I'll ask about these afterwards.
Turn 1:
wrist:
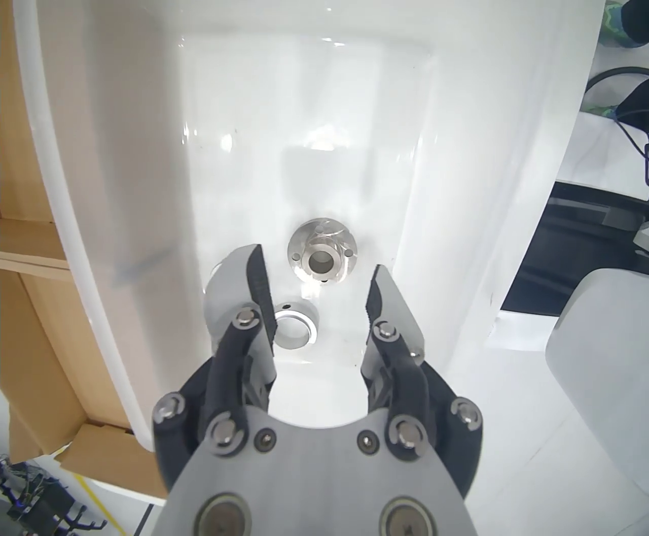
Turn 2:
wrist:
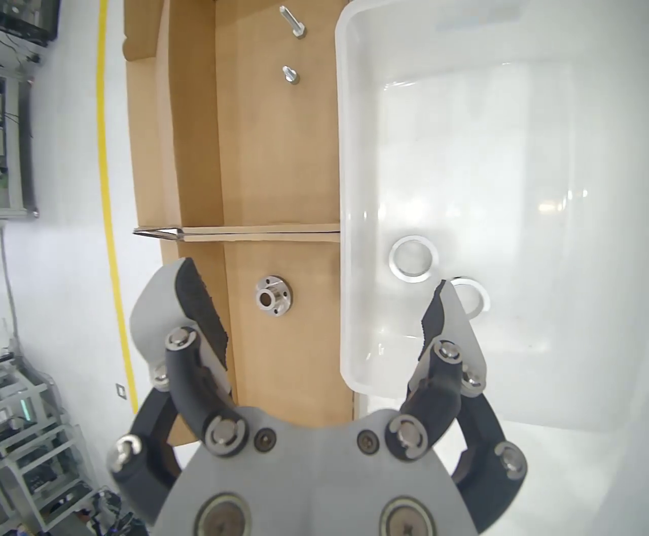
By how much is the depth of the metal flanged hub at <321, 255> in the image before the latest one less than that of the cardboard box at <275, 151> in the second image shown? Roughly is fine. 113 mm
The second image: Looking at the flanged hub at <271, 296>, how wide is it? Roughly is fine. about 47 mm
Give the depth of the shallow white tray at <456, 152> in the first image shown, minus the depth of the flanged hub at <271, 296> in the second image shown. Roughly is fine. -141 mm
